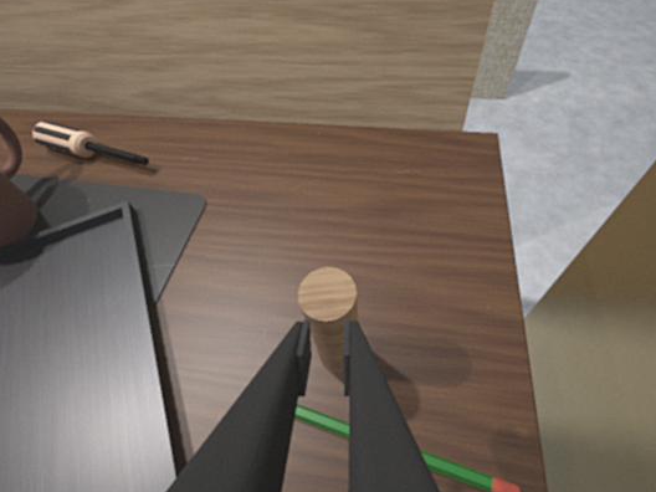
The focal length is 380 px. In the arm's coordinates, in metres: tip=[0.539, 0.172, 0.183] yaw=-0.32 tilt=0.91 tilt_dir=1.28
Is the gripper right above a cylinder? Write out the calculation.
Cylinder: at (328, 312)
Going straight down, the gripper lands at: (346, 405)
Gap right in the picture: about -0.003 m
Gap up in the picture: about 0.023 m
Picture right, in the arm's axes = (cos(yaw), sin(yaw)) = (cos(-0.32), sin(-0.32)) = (0.949, -0.315)
Picture up, in the arm's axes = (-sin(yaw), cos(yaw)) = (0.315, 0.949)
Move = gap right * picture right + gap up * picture up = -0.003 * (0.949, -0.315) + 0.023 * (0.315, 0.949) = (0.004, 0.023) m
Goal = tip + move = (0.539, 0.172) + (0.004, 0.023) = (0.543, 0.195) m
Distance to move = sqrt(0.004^2 + 0.023^2) = 0.023 m
Lined up (within 0.02 m)? 0.023 >= 0.02, so no
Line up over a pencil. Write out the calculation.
Pencil: at (431, 459)
Going straight down, the gripper lands at: (346, 405)
Gap right in the picture: about 0.046 m
Gap up in the picture: about -0.029 m
Picture right, in the arm's axes = (cos(yaw), sin(yaw)) = (cos(-0.32), sin(-0.32)) = (0.949, -0.315)
Picture up, in the arm's axes = (-sin(yaw), cos(yaw)) = (0.315, 0.949)
Move = gap right * picture right + gap up * picture up = 0.046 * (0.949, -0.315) + (-0.029) * (0.315, 0.949) = (0.035, -0.042) m
Goal = tip + move = (0.539, 0.172) + (0.035, -0.042) = (0.574, 0.130) m
Distance to move = sqrt(0.035^2 + (-0.042)^2) = 0.055 m
Already lined up (within 0.02 m)? 0.055 >= 0.02, so no
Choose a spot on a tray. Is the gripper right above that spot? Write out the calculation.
Tray: at (59, 379)
Going straight down, the gripper lands at: (346, 405)
Gap right in the picture: about -0.188 m
Gap up in the picture: about 0.017 m
Picture right, in the arm's axes = (cos(yaw), sin(yaw)) = (cos(-0.32), sin(-0.32)) = (0.949, -0.315)
Picture up, in the arm's axes = (-sin(yaw), cos(yaw)) = (0.315, 0.949)
Move = gap right * picture right + gap up * picture up = -0.188 * (0.949, -0.315) + 0.017 * (0.315, 0.949) = (-0.173, 0.075) m
Goal = tip + move = (0.539, 0.172) + (-0.173, 0.075) = (0.366, 0.247) m
Distance to move = sqrt((-0.173)^2 + 0.075^2) = 0.189 m
Lined up (within 0.02 m)? 0.189 >= 0.02, so no
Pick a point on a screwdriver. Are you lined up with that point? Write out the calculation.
Screwdriver: at (78, 143)
Going straight down, the gripper lands at: (346, 405)
Gap right in the picture: about -0.255 m
Gap up in the picture: about 0.227 m
Picture right, in the arm's axes = (cos(yaw), sin(yaw)) = (cos(-0.32), sin(-0.32)) = (0.949, -0.315)
Picture up, in the arm's axes = (-sin(yaw), cos(yaw)) = (0.315, 0.949)
Move = gap right * picture right + gap up * picture up = -0.255 * (0.949, -0.315) + 0.227 * (0.315, 0.949) = (-0.170, 0.296) m
Goal = tip + move = (0.539, 0.172) + (-0.170, 0.296) = (0.369, 0.468) m
Distance to move = sqrt((-0.170)^2 + 0.296^2) = 0.341 m
Lined up (within 0.02 m)? 0.341 >= 0.02, so no
